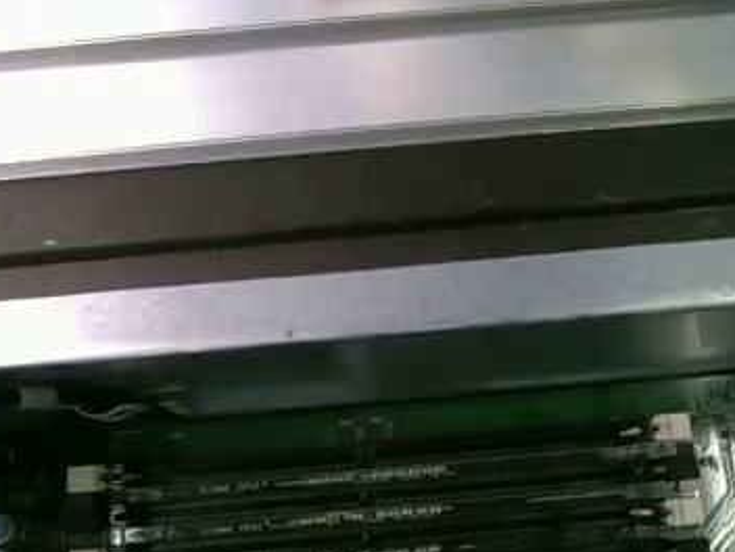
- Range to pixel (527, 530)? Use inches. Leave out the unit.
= 8
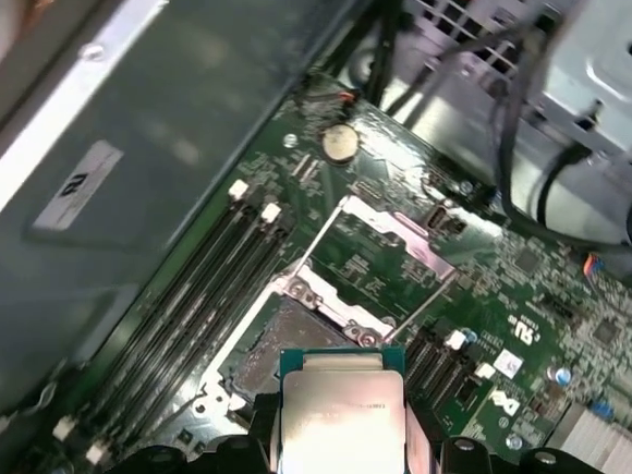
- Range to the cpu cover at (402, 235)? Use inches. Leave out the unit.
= 9
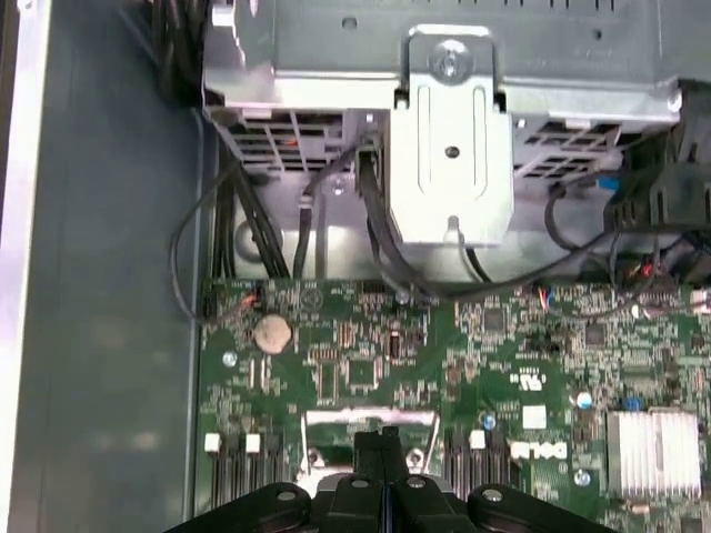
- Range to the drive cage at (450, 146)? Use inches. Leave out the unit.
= 7
